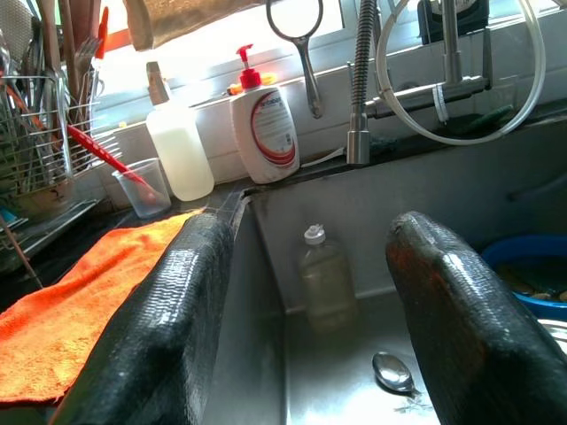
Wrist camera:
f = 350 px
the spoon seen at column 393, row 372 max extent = 2.4 in
